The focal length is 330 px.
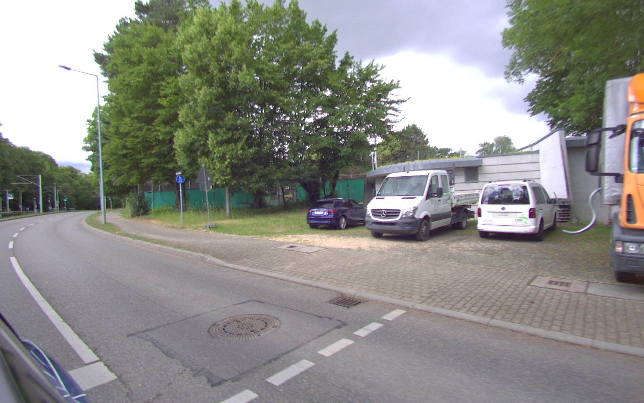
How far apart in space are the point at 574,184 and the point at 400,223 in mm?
9658

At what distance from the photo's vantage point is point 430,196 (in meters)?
10.9

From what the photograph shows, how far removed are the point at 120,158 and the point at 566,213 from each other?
2607 cm

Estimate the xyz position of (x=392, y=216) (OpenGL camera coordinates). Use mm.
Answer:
(2370, -504, -10513)

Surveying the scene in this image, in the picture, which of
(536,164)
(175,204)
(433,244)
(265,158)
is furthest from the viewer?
(175,204)

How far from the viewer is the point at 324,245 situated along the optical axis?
10035mm

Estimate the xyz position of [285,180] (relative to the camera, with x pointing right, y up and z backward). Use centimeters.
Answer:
(-196, 122, -2118)

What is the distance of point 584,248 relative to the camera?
28.7 feet

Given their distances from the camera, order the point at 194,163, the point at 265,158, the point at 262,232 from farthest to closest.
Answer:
1. the point at 265,158
2. the point at 194,163
3. the point at 262,232

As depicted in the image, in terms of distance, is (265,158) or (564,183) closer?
(564,183)

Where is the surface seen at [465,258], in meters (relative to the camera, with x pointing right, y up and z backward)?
(3.52, -1.33, -7.94)

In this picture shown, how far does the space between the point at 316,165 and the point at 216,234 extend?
40.8 feet

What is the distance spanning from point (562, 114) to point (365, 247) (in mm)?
21787

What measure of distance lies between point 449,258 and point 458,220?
572 centimetres

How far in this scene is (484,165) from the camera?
16.3 metres

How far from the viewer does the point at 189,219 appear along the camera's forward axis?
18.6 metres

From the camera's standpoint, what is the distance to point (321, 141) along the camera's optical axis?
67.7 feet

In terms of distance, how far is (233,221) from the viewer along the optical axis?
718 inches

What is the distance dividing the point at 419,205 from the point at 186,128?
13511mm

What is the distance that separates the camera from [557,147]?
47.4ft

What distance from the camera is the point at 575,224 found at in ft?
44.5

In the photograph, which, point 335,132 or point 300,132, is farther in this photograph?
point 335,132

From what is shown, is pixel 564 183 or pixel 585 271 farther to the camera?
pixel 564 183
